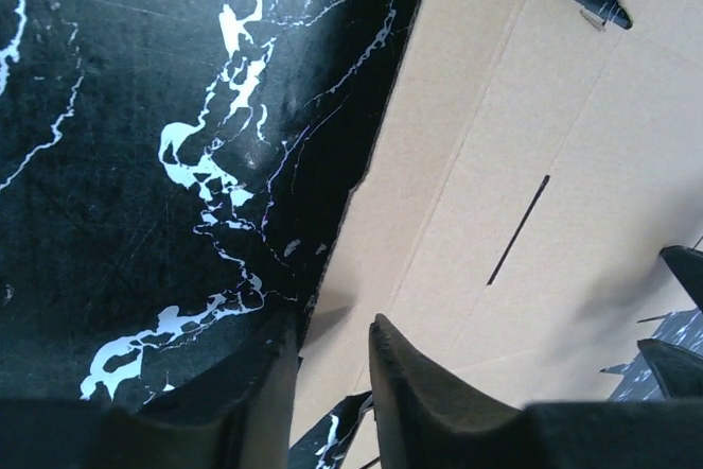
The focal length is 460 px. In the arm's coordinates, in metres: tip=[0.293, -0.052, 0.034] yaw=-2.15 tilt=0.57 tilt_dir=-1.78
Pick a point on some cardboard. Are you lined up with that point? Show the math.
Cardboard: pixel (645, 111)
Going straight down, the gripper lands at: (305, 281)
Gap right in the picture ~ 0.172 m
Gap up in the picture ~ 0.030 m
Picture right, in the arm's axes = (cos(yaw), sin(yaw)) = (cos(-2.15), sin(-2.15)) = (-0.547, -0.837)
Picture up, in the arm's axes = (-sin(yaw), cos(yaw)) = (0.837, -0.547)
Move = gap right * picture right + gap up * picture up = 0.172 * (-0.547, -0.837) + 0.030 * (0.837, -0.547) = (-0.069, -0.160) m
Target = tip + move = (0.293, -0.052) + (-0.069, -0.160) = (0.224, -0.212) m
Distance to move = sqrt((-0.069)**2 + (-0.160)**2) = 0.174 m
Lined up (within 0.02 m)? 0.174 >= 0.02, so no
